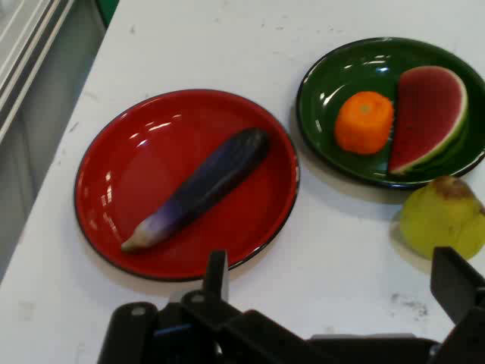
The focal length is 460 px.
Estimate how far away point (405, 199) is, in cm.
50.0
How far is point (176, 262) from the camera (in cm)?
47.9
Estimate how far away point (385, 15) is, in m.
0.66
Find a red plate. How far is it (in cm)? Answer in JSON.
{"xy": [154, 145], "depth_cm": 56.2}
